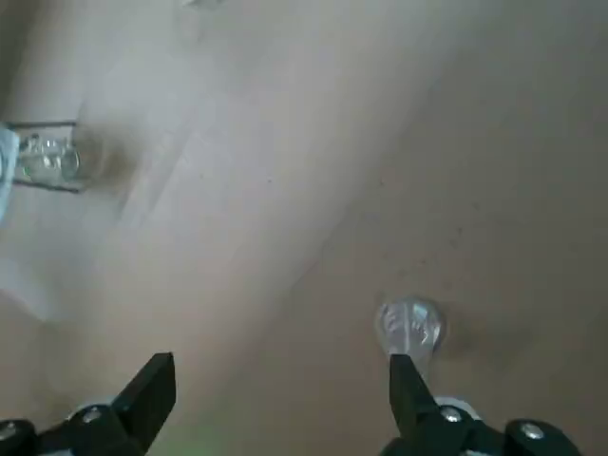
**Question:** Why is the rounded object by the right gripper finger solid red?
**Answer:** It isn't red; it's clear and see-through.

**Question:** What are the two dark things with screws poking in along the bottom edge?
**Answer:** Gripper fingers

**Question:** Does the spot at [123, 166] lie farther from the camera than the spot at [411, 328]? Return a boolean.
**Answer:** True

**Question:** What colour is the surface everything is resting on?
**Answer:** It is a dull beige-grey.

